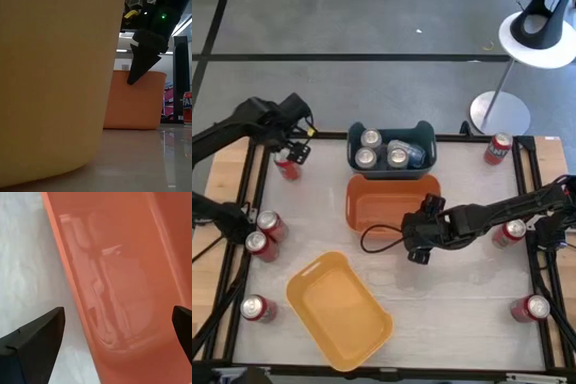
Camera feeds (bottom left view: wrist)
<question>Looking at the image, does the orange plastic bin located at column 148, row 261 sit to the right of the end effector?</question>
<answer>Yep.</answer>
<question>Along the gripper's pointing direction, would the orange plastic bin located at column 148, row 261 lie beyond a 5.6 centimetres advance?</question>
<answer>Yep.</answer>
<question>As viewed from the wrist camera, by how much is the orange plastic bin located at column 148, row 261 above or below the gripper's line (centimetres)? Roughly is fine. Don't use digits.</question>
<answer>One centimetre up.</answer>
